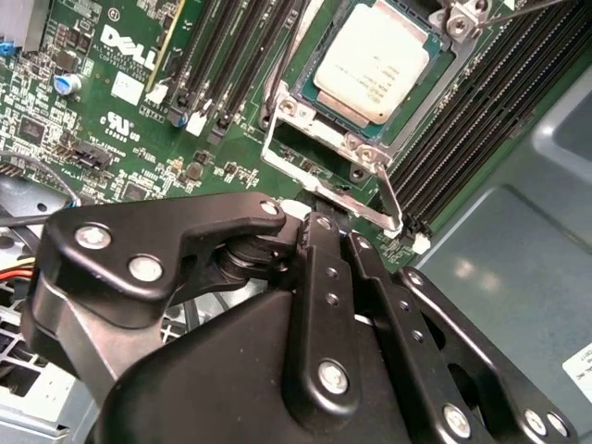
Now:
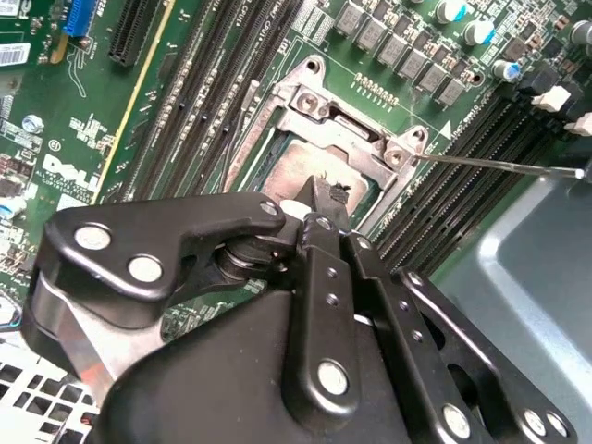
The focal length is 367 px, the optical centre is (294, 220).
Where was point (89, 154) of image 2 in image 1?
[148, 26]
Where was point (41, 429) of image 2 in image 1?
hidden
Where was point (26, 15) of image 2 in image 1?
out of view
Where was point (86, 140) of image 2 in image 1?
[146, 8]
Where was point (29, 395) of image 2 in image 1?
hidden
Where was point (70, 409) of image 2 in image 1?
hidden
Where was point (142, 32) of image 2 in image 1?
out of view
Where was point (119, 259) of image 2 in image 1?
on the gripper
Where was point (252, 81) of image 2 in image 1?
out of view
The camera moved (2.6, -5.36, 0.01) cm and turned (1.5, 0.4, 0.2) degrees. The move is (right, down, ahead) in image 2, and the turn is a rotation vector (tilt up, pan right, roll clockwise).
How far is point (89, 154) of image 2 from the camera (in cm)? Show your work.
Match in image 1: (148, 26)
Lens distortion: small
Without the rotation = (148, 26) rotated by (-1.5, -0.4, -0.2) degrees = (146, 38)
Parallax in y = 38 - 154 = -116 px
Pixels from centre = 38 - 220 = -182 px
Depth = (focal length × move down - pixels from centre × move ahead) / parallax = (367 × (-5.36) - (-182) × 0.01) / (-116) = (-1967.12 - (-1.82)) / (-116) = -1965.3 / (-116) = 16.9 cm
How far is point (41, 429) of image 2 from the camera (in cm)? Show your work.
Match in image 1: hidden, so can't triangulate
Depth ≈ 21.8 cm
